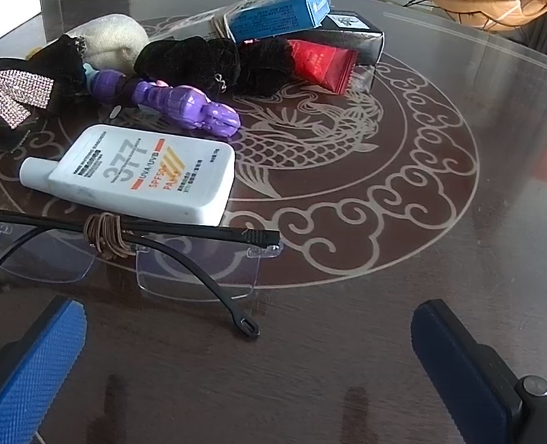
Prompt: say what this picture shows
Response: A wrist-camera view of a dark patterned table with glasses, a white bottle and assorted small items, with gripper fingers at the bottom edges.

Prompt: Depth comparison between the point at 111,436 and the eyeglasses seen at 188,268: which is farther?
Response: Comparing the eyeglasses seen at 188,268 and the point at 111,436, the more distant object is the eyeglasses seen at 188,268.

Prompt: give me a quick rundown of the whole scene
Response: A shiny dark table carries a round design with a fish and swirling lines. Folded glasses with a brown band around them lie near a white bottle, and behind them are a purple object, black fabric-like items, a red packet and some boxes. Two blue-and-black gripper fingers poke in from the lower corners.

Prompt: is the white bottle seen at 139,176 closer than 9 cm to the camera
Yes or no?
Response: no

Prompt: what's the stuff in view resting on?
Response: a dark, patterned tabletop

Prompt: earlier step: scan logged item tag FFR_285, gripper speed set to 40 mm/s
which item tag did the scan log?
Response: FFR_285

